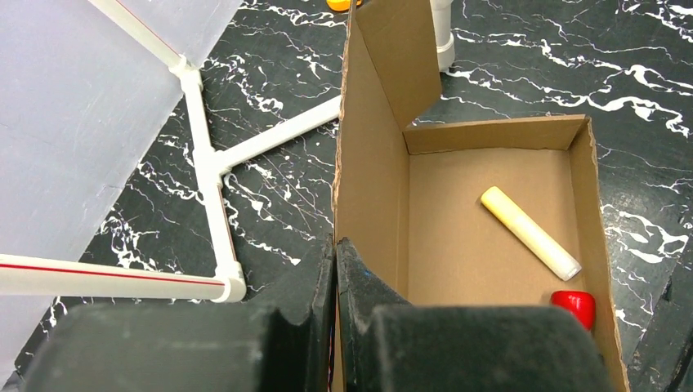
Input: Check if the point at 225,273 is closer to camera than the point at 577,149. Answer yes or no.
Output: No
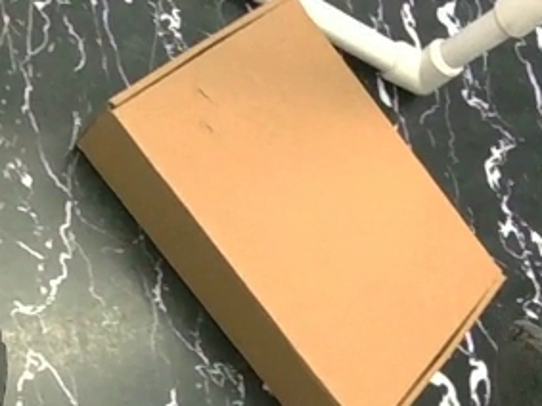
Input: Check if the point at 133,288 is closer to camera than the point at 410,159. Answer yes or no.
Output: Yes
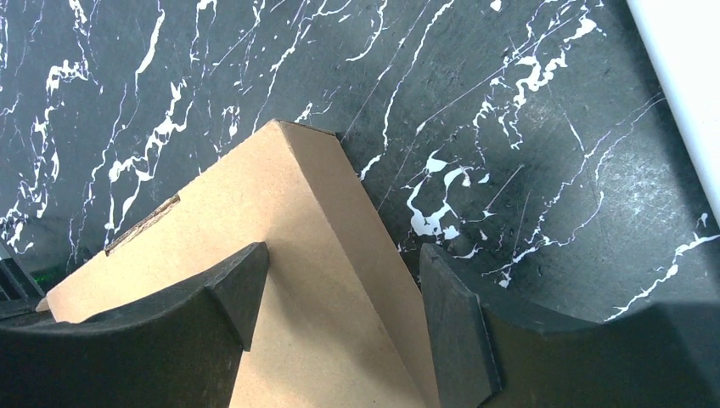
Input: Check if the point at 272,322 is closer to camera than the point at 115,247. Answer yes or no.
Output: Yes
